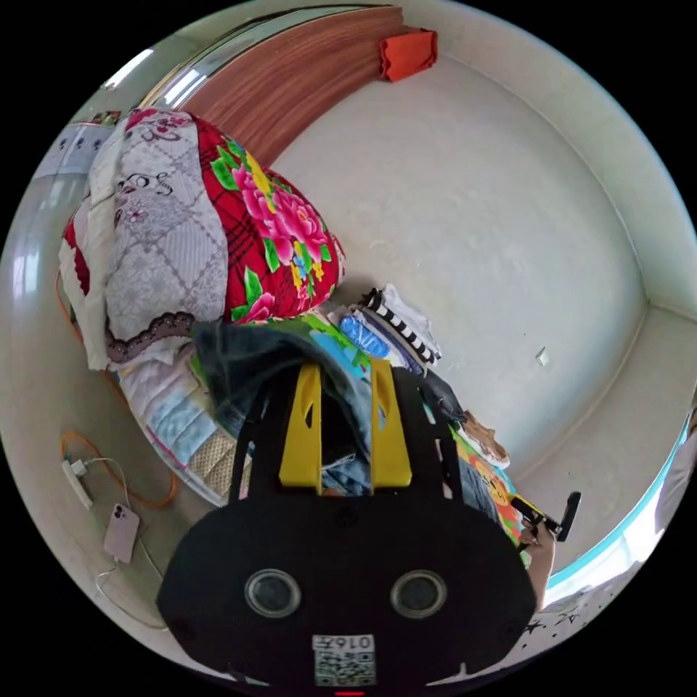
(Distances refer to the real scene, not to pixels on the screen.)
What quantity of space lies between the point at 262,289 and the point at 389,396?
378 mm

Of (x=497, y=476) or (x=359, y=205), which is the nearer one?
(x=497, y=476)

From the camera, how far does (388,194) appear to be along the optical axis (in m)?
1.001

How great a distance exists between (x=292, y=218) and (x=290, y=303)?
14.63 inches

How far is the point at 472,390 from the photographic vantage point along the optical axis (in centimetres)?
129.2

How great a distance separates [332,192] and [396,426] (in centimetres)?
142.5

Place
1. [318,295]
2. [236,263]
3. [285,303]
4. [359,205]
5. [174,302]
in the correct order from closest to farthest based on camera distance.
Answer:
[174,302] < [236,263] < [285,303] < [318,295] < [359,205]

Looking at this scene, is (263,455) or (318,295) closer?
(263,455)

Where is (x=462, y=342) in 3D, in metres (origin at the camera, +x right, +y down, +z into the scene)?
(0.705, -0.081, 1.210)

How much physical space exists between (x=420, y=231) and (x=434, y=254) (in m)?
0.161

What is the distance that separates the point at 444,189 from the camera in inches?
36.45

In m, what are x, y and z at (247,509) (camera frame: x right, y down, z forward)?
(-0.031, 0.045, 0.045)

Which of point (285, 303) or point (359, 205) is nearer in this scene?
point (285, 303)

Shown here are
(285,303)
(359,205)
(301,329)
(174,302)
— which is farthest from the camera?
(359,205)

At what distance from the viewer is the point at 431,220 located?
101.2 cm

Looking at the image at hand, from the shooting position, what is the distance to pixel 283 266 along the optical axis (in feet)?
1.555

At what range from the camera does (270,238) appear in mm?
413

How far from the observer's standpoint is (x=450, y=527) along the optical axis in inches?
1.60

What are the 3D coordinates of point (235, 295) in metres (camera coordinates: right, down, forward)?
(-0.199, -0.101, 0.304)

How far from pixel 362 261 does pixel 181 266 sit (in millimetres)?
1099

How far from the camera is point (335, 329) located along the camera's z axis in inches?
34.64

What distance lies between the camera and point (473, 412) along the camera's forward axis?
1.335 metres

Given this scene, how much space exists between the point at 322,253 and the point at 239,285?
0.588 meters
